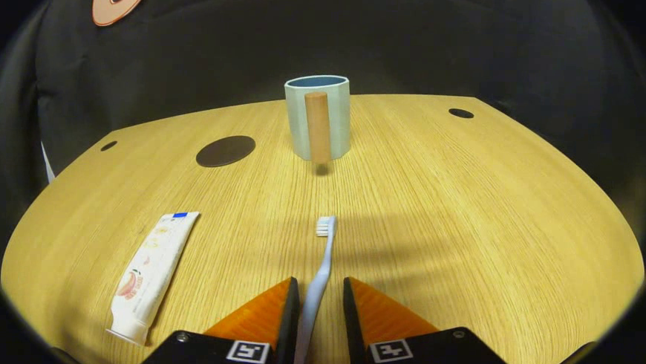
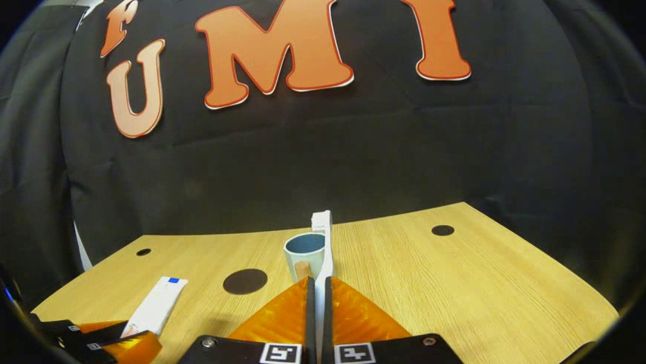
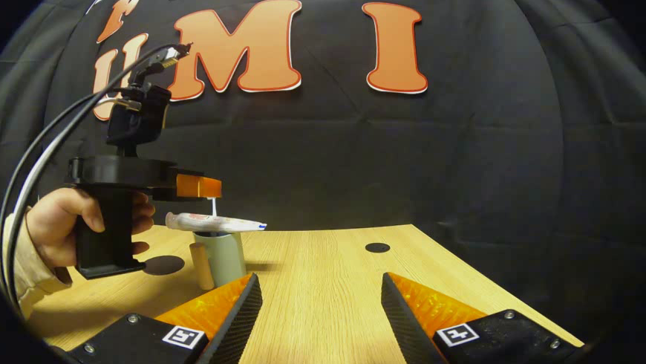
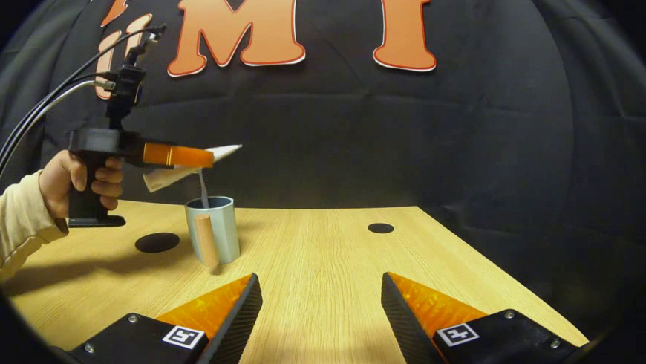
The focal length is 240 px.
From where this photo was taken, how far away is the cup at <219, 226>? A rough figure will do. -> around 30 cm
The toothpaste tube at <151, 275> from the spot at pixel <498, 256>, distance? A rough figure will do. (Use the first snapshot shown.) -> around 28 cm
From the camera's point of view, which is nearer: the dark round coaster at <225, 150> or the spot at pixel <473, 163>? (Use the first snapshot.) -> the spot at pixel <473, 163>
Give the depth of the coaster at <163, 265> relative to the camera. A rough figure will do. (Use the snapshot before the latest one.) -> around 36 cm
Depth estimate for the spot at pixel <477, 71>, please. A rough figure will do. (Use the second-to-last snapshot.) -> around 47 cm
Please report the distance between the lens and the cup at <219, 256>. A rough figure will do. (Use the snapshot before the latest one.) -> around 31 cm
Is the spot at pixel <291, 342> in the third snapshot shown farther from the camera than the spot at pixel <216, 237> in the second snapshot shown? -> nope
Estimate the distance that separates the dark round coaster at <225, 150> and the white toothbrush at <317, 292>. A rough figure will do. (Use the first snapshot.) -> around 27 cm
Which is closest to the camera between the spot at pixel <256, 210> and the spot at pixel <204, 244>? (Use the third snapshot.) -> the spot at pixel <204, 244>
